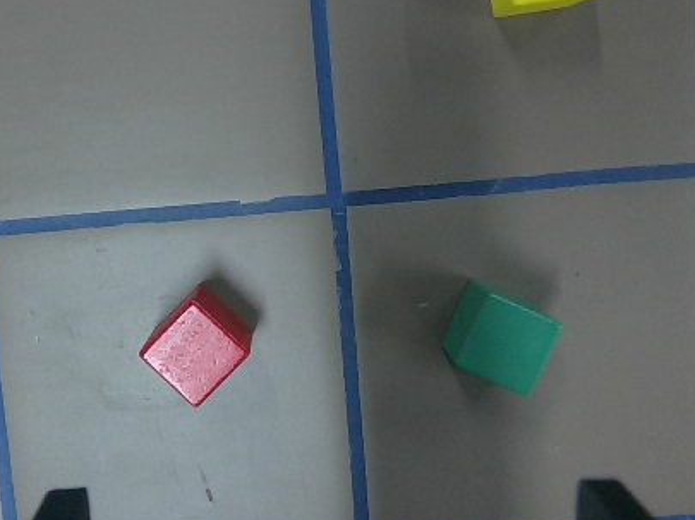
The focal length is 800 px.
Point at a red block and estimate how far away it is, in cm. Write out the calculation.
Pixel: (201, 342)
Edge pixels: (167, 380), (230, 312)
Size in pixels = sqrt((230 - 167)^2 + (380 - 312)^2) = 93 px
Actual size ≈ 5.8 cm
Distance from the camera = focal length * actual size / size in pixels = 800 * 5.8 / 93 = 49.9 cm
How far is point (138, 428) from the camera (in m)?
0.539
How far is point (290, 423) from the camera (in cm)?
53.6
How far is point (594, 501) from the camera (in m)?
0.137
